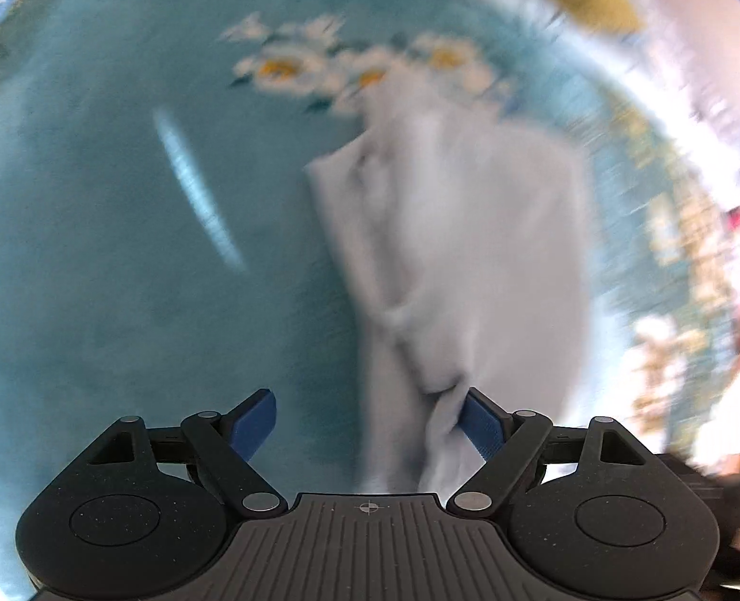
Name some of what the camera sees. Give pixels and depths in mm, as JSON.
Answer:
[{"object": "pale blue-white garment", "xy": [459, 256], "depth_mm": 191}]

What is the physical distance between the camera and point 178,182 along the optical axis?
0.171m

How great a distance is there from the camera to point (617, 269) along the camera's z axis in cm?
30.5

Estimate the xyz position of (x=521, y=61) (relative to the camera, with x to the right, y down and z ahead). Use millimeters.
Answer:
(156, -249, 284)

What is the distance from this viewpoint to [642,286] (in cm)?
32.7

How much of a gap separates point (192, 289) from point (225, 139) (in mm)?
90

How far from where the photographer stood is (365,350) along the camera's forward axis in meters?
0.202

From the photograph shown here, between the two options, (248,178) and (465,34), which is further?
(465,34)

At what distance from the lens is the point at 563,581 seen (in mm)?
37

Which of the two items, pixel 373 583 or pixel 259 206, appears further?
pixel 259 206

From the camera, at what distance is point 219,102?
18.2 centimetres

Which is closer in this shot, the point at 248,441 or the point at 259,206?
the point at 248,441

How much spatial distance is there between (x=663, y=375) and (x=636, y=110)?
1.218 ft

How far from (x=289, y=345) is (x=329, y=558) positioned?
5.74 inches

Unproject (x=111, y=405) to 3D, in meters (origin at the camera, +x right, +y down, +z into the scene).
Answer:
(-0.137, 0.054, 0.147)

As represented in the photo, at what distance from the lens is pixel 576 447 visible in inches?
3.16

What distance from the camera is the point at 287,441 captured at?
0.592 feet

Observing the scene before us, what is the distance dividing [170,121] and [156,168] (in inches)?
1.29
